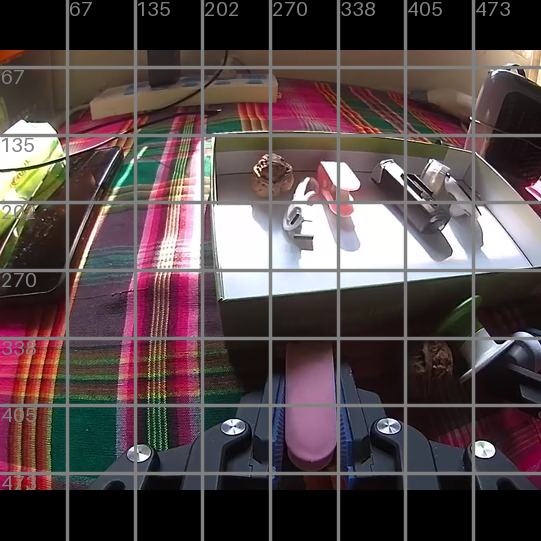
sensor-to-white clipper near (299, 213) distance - 17.9 cm.
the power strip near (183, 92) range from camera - 33.8 cm.
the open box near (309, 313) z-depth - 12.2 cm.
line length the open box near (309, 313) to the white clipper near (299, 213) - 7.6 cm.
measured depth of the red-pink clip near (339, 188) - 18.4 cm.
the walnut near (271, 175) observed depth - 19.0 cm.
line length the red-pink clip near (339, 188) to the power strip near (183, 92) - 28.1 cm.
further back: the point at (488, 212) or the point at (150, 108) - The point at (150, 108).
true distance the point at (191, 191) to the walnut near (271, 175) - 6.2 cm.
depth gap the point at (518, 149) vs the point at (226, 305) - 13.2 cm.
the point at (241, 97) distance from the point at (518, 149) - 33.8 cm.
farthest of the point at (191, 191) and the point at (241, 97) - The point at (241, 97).
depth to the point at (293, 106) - 36.1 cm.
